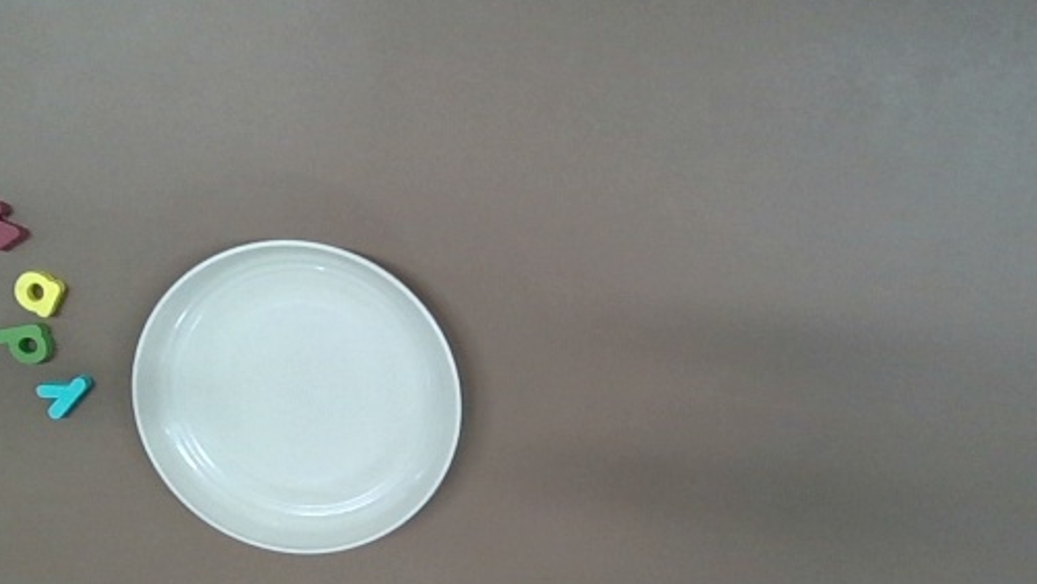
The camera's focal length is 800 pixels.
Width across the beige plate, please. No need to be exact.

That'd be about 20 cm.

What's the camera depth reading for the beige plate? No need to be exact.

About 50 cm from the camera.

